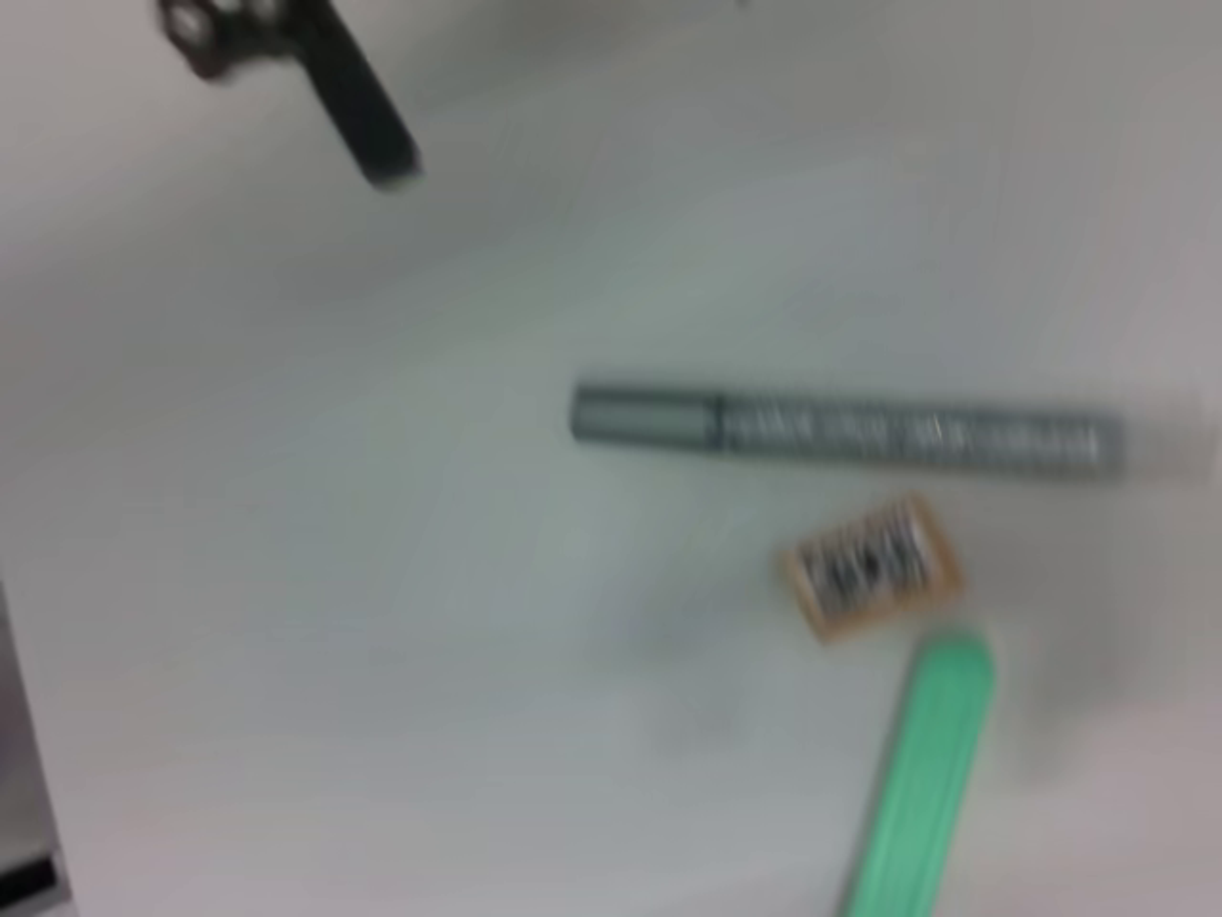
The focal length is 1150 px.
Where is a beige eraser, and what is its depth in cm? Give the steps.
Position in the image: (884, 564)
Edge pixels: (801, 602), (946, 540)
Apparent size = √((946 − 801)² + (602 − 540)²) = 158 px
Actual size ≈ 3.2 cm
Distance from the camera = focal length × actual size / apparent size = 1150 × 3.2 / 158 = 23.3 cm
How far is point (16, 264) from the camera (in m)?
0.28
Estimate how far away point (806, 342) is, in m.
0.25
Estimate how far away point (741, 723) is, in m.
0.24
